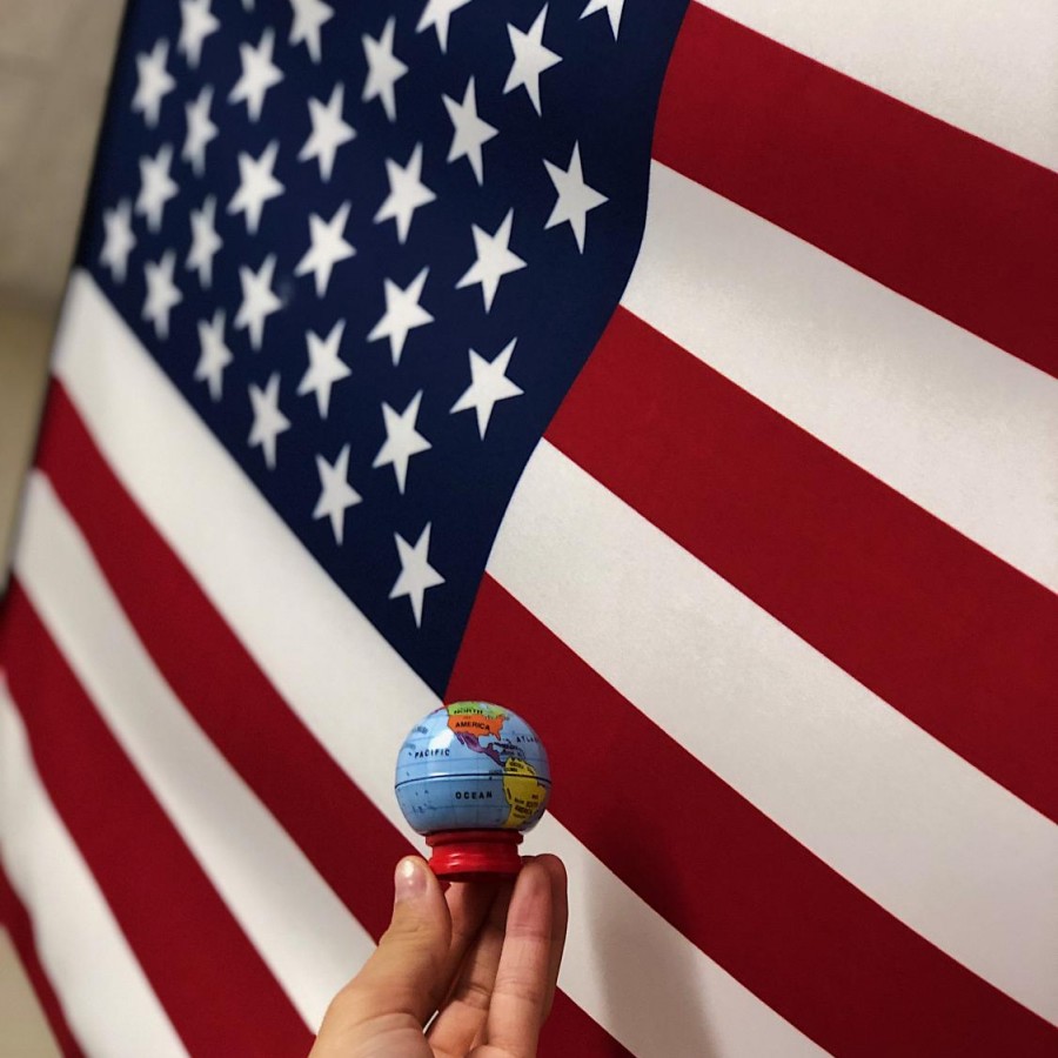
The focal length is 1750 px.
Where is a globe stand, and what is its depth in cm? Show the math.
Position in the image: (474, 854)
Opposite edges: (430, 857), (517, 851)
Span in pixels = sqrt((517 - 430)^2 + (857 - 851)^2) = 87 px
True span ≈ 2.7 cm
Distance from the camera = focal length * true span / span in pixels = 1750 * 2.7 / 87 = 54.3 cm
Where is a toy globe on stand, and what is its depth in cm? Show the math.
Position in the image: (473, 787)
Opposite edges: (470, 702), (475, 876)
Span in pixels = sqrt((475 - 470)^2 + (876 - 702)^2) = 174 px
True span ≈ 5.4 cm
Distance from the camera = focal length * true span / span in pixels = 1750 * 5.4 / 174 = 54.3 cm
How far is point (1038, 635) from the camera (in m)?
0.53
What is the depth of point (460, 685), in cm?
64.6
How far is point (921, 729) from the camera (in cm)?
53.8
